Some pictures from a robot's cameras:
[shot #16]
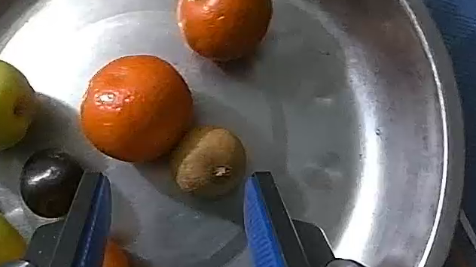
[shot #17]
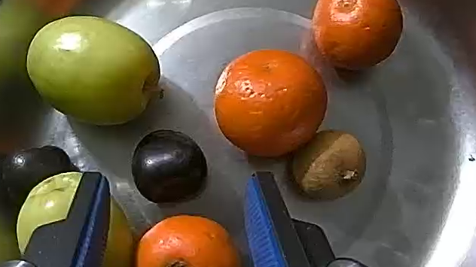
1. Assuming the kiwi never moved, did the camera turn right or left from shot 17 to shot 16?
right
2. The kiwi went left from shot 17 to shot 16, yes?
yes
